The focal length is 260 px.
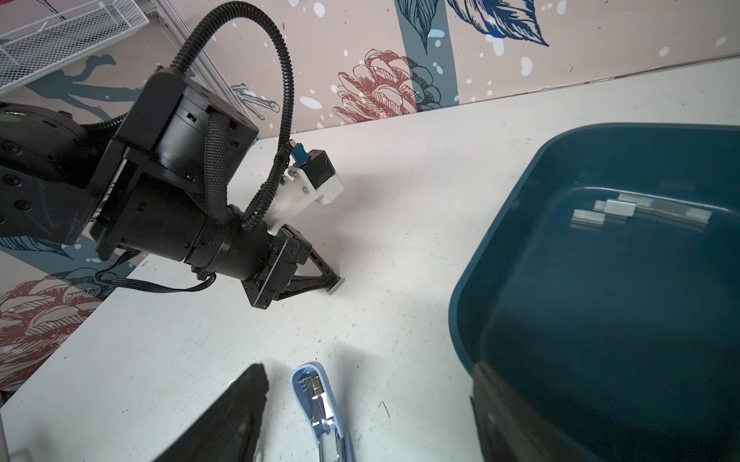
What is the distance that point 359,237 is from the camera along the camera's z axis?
0.36m

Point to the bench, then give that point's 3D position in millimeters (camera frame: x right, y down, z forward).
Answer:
(400, 200), at (45, -35, 373)

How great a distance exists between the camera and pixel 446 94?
514mm

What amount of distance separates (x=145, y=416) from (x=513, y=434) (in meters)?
0.41

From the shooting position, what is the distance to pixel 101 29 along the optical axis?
0.50 meters

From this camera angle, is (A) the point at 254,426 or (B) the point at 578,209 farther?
(B) the point at 578,209

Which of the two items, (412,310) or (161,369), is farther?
(161,369)

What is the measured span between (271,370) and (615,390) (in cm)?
29.2

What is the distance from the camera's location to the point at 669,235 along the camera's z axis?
214mm

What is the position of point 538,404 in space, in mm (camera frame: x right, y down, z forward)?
(118, 116, 181)

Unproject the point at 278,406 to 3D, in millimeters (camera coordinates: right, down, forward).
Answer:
(-88, 164, 252)

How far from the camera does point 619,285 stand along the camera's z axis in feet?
0.68

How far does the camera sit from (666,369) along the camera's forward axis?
168 millimetres

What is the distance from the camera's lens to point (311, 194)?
0.26 m

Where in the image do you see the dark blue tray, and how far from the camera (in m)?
(520, 247), 0.248 m

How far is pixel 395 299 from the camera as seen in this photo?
10.89 inches

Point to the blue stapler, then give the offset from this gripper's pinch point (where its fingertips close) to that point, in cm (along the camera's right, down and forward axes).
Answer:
(316, 403), offset (-4.2, 8.5, 11.8)

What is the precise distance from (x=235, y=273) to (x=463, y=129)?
38.2 cm

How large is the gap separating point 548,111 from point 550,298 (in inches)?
11.12

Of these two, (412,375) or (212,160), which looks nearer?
(212,160)
